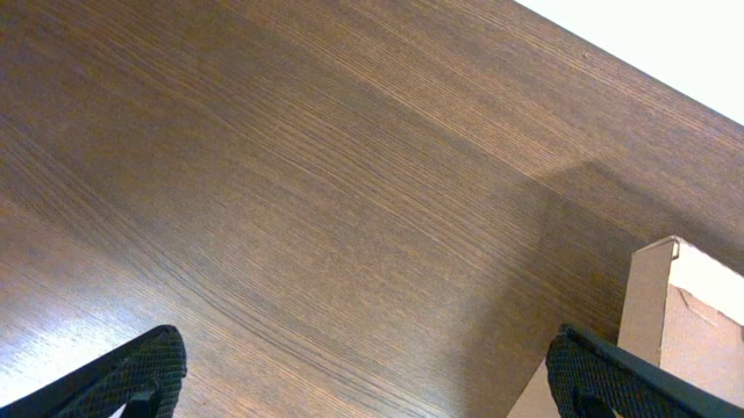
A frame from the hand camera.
How far sideways must you move the gripper to be aligned with the box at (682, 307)?
Answer: About 265 mm right.
Advance the TCP 300 mm along its approach direction: would it remain short of the box?
Answer: no
